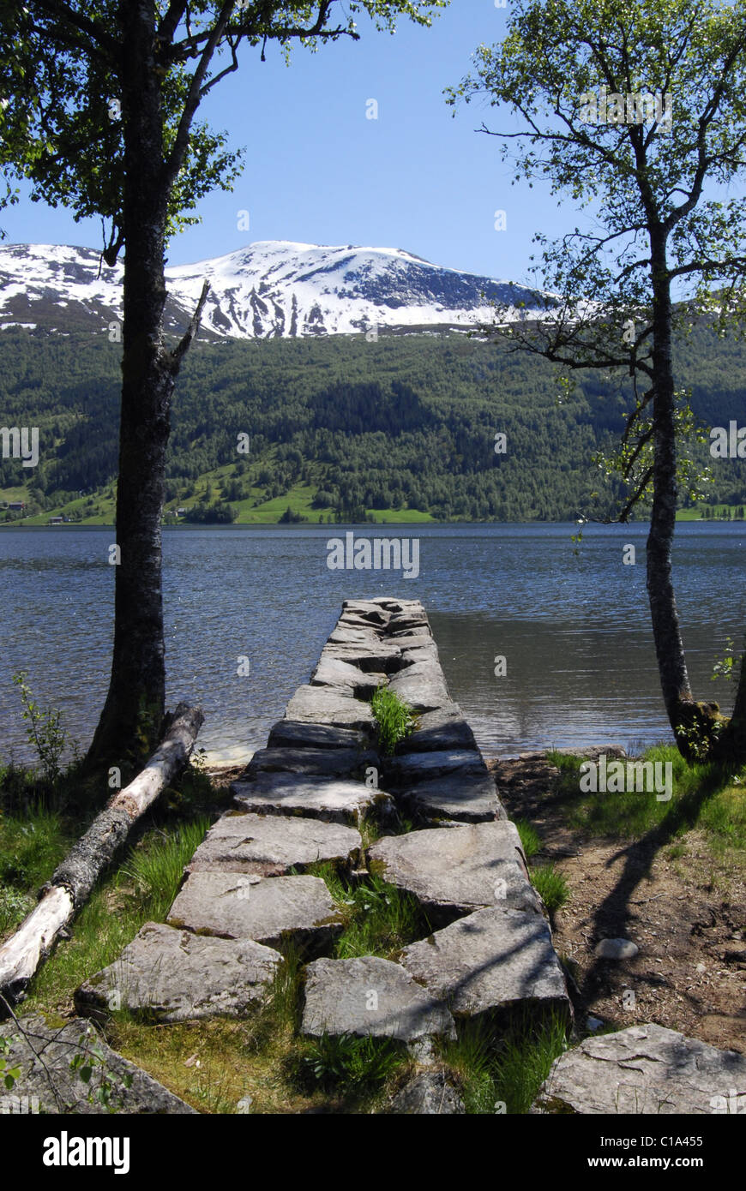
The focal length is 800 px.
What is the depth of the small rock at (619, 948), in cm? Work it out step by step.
Endpoints: (594, 949), (639, 949)
Physical size ≈ 30.4 cm
Apparent size = 639 − 594 = 45 px
Distance from the camera = focal length × physical size / apparent size = 800 × 30.4 / 45 = 540.4 cm
